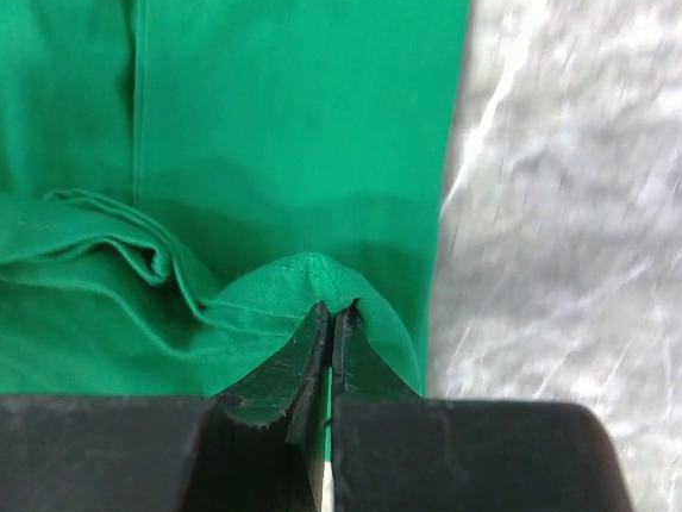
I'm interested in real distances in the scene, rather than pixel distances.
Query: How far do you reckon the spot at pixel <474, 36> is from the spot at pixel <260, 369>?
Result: Roughly 5.6 inches.
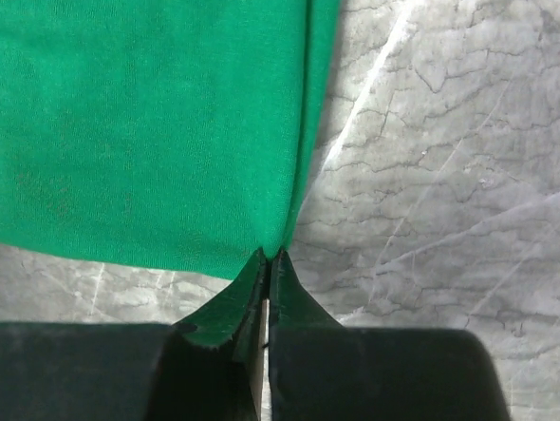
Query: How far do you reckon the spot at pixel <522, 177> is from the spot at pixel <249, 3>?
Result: Roughly 4.0 inches.
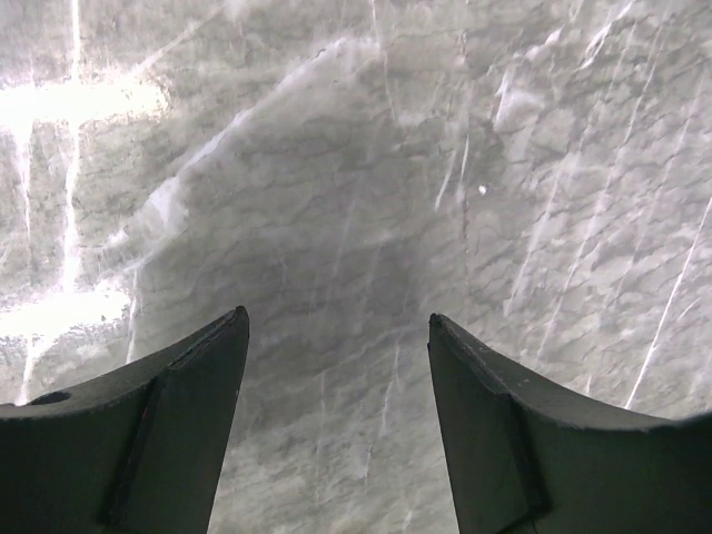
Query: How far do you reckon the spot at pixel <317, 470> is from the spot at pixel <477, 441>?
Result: Roughly 4.6 inches.
